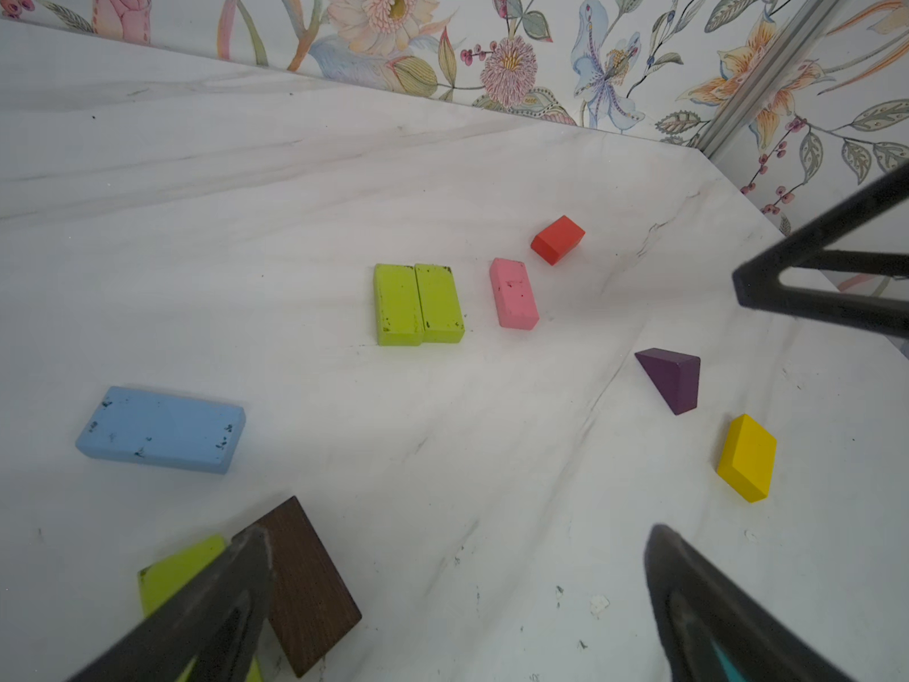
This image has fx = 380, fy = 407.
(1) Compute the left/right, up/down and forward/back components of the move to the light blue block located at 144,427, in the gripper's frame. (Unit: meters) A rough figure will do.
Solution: Left 0.15 m; down 0.03 m; forward 0.08 m
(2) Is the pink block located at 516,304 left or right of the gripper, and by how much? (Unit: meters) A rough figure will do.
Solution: Right 0.05 m
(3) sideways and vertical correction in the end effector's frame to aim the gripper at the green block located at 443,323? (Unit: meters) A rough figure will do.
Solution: Left 0.01 m; down 0.03 m
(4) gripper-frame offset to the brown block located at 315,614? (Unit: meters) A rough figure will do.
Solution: Left 0.06 m; down 0.08 m; forward 0.03 m
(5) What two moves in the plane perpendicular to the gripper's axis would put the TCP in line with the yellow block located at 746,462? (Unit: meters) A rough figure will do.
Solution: Right 0.22 m; down 0.12 m
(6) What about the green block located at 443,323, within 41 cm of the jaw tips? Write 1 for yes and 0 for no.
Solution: 1
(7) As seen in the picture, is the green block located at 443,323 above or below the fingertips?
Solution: Above
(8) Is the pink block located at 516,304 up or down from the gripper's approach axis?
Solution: Down
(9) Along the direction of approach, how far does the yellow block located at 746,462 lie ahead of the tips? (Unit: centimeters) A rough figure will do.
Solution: Around 15 cm
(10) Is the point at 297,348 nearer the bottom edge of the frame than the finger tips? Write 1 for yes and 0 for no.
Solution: 0
